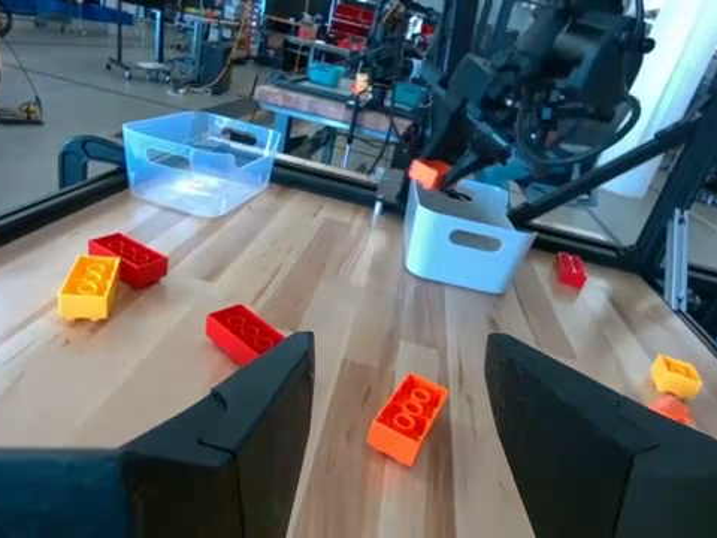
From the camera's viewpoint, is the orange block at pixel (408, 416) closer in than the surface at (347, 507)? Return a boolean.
False
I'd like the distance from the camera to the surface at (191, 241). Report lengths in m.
0.516 meters
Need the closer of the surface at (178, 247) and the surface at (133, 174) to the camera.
The surface at (178, 247)
